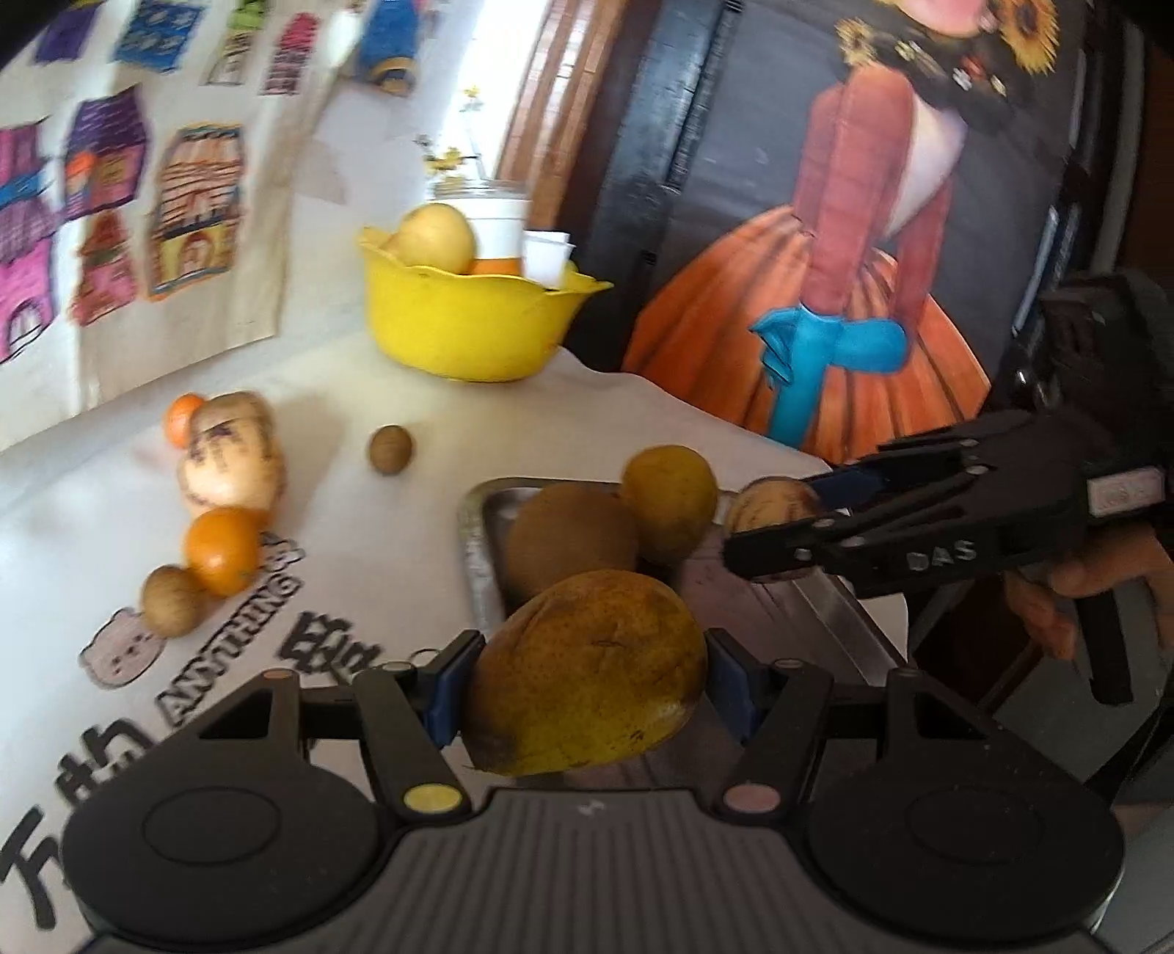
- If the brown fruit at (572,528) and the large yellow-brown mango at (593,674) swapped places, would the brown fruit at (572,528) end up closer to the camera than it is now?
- Yes.
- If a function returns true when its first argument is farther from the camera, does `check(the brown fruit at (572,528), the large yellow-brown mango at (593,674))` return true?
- Yes.
